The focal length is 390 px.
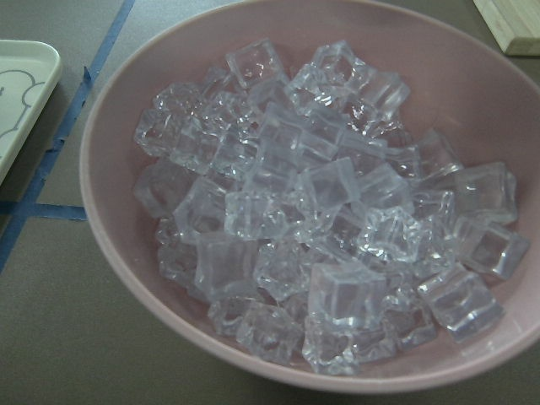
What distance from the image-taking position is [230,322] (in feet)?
0.534

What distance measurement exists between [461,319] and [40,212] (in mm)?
240

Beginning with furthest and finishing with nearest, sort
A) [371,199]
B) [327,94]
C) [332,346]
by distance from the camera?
[327,94] > [371,199] > [332,346]

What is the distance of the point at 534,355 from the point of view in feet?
0.686

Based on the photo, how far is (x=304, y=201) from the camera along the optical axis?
17.9cm

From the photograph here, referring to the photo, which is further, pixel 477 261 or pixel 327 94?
pixel 327 94

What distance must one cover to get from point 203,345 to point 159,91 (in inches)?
5.38

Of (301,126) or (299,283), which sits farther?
(301,126)

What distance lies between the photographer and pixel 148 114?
0.194 m

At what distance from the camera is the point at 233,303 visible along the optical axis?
16.7cm

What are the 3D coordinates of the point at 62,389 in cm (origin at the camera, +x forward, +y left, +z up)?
(19.0, 10.1, -9.0)

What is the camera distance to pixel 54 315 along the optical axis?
209 millimetres

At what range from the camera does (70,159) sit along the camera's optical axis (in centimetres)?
26.9

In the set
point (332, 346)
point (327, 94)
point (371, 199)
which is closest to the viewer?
point (332, 346)

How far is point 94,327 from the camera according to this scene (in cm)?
20.7

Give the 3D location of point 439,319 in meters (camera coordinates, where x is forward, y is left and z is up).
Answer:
(0.159, -0.068, -0.046)

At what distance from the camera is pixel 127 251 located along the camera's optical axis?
0.144 m

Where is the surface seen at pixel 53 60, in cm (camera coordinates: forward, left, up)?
(31.8, 17.6, 11.7)

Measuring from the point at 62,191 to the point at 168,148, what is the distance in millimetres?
108

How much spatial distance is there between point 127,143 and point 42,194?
4.30 inches

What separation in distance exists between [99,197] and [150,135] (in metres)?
0.054

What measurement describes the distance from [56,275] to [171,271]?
0.093m

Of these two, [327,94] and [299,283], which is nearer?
[299,283]
